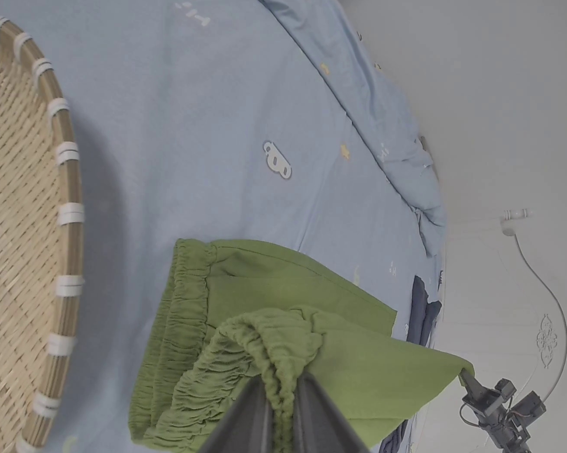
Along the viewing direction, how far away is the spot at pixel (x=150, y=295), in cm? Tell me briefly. Roughly 14.8 cm.
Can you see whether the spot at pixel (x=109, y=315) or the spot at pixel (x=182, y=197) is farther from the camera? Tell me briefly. the spot at pixel (x=182, y=197)
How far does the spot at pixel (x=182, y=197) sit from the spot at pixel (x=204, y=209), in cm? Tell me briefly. Roughly 2.3 cm.
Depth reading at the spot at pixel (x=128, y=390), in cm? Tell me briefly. Its depth is about 11.6 cm.
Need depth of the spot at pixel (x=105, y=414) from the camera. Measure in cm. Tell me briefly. About 9.8 cm from the camera.
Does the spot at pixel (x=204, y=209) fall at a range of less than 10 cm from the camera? no
